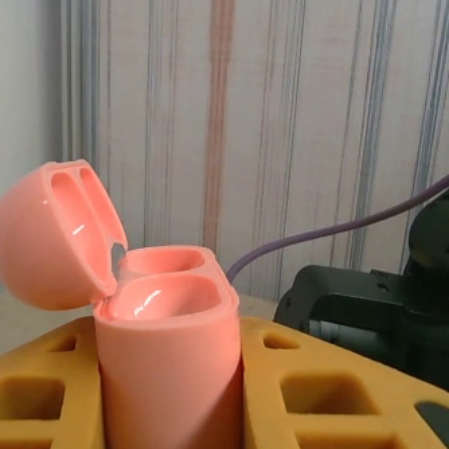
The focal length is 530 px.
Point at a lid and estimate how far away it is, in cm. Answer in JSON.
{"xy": [54, 230], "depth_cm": 6.8}
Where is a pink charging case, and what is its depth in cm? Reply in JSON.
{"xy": [167, 317], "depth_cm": 6.9}
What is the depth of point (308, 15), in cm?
72.9
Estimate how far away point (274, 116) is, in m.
0.775
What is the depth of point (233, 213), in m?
0.831
